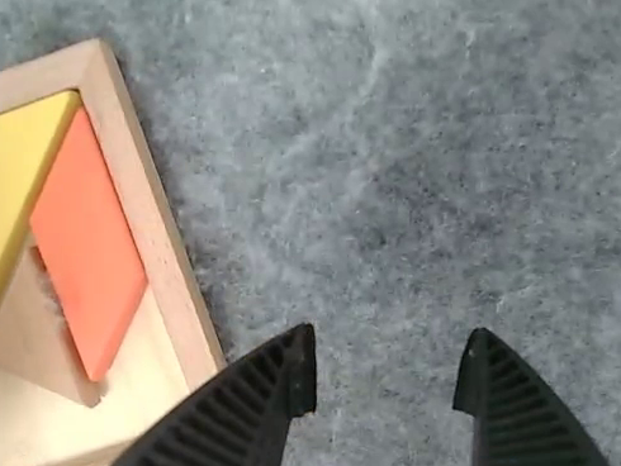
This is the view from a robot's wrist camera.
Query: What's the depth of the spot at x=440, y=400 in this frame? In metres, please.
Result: It's 0.170 metres away.
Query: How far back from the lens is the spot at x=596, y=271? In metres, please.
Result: About 0.164 metres.
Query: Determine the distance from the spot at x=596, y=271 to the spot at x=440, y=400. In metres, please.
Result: I get 0.059 metres.
